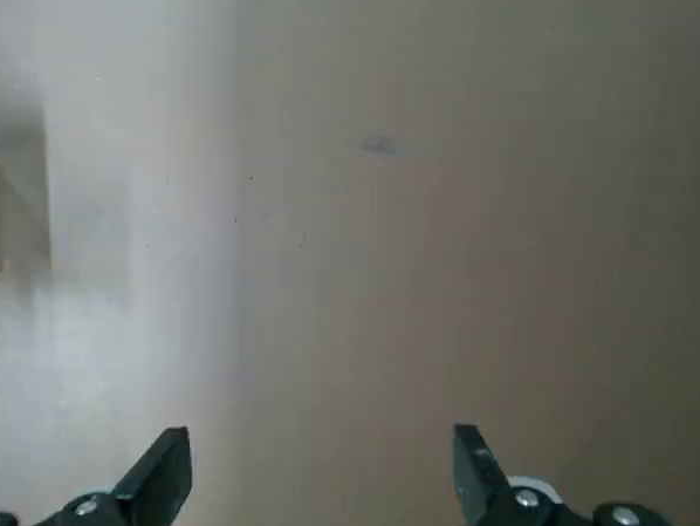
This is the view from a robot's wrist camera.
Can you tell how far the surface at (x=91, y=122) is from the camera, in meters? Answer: 0.549 meters
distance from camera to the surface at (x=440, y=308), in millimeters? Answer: 574 millimeters
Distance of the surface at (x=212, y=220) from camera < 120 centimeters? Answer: yes
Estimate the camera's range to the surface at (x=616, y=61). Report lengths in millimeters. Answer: 540 millimeters
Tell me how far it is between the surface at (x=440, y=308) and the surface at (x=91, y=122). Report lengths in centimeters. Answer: 48.5 centimeters
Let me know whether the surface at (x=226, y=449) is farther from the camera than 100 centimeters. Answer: no
